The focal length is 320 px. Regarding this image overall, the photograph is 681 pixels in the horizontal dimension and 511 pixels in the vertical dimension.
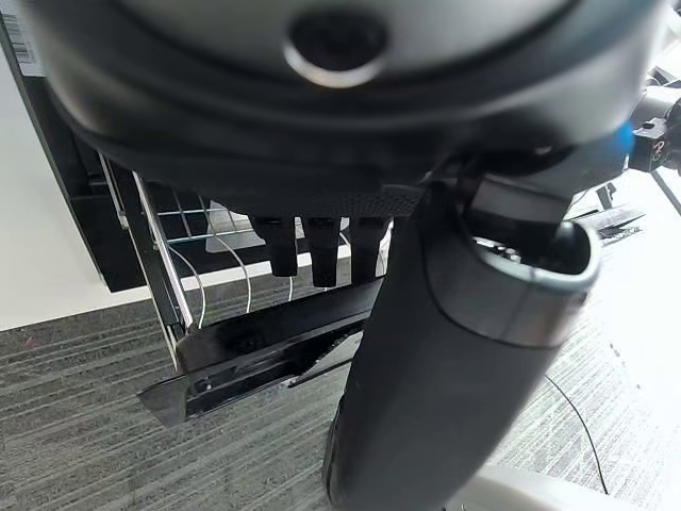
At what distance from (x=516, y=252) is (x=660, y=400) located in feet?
5.857

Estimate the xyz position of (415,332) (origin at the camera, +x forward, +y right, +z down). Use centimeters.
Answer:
(7.0, 1.3, 1.4)

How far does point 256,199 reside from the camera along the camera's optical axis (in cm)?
7.1

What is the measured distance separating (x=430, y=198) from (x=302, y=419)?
0.729m

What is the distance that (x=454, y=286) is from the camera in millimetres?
62

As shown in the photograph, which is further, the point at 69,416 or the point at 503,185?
the point at 69,416

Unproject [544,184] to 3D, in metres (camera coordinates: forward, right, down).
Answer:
(0.058, 0.034, -0.015)

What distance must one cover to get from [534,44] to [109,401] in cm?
75.3

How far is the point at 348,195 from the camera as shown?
0.247ft

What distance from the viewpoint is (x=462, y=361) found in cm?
6.7

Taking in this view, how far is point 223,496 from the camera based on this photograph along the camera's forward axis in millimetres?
602

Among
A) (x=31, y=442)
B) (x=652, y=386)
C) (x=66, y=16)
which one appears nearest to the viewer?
(x=66, y=16)

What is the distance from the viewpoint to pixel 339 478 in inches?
3.96

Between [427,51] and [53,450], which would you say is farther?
[53,450]

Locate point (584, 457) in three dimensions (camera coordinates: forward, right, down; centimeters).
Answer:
(101.6, 72.1, 59.1)

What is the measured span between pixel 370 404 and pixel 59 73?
0.284ft

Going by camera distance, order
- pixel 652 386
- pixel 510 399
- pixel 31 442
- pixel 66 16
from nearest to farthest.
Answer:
pixel 66 16, pixel 510 399, pixel 31 442, pixel 652 386

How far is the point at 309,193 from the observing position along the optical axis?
0.231 feet

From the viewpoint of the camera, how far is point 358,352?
0.295ft

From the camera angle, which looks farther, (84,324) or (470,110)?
(84,324)

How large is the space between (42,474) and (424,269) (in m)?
0.752

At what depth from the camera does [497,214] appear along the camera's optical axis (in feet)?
0.200

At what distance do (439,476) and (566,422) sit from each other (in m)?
1.234
